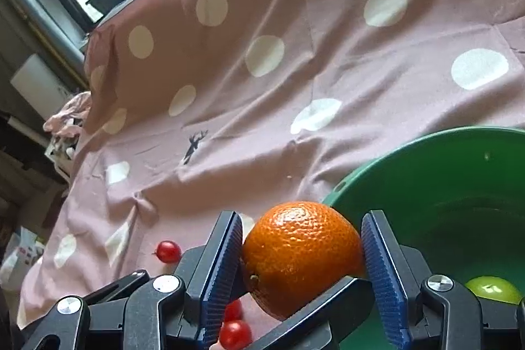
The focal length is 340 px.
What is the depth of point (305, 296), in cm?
9.8
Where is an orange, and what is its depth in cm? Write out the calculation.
Position in the image: (299, 247)
Edge pixels: (246, 281), (350, 223)
Size in the image = sqrt((350 - 246)^2 + (281 - 223)^2) = 119 px
True size: about 3.9 cm
Distance from the camera = focal length * true size / size in the image = 340 * 3.9 / 119 = 11.1 cm
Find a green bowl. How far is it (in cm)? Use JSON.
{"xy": [512, 205], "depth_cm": 21.5}
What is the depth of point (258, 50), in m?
0.53
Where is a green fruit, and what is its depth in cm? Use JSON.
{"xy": [490, 287], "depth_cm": 17.7}
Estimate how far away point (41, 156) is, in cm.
119.0
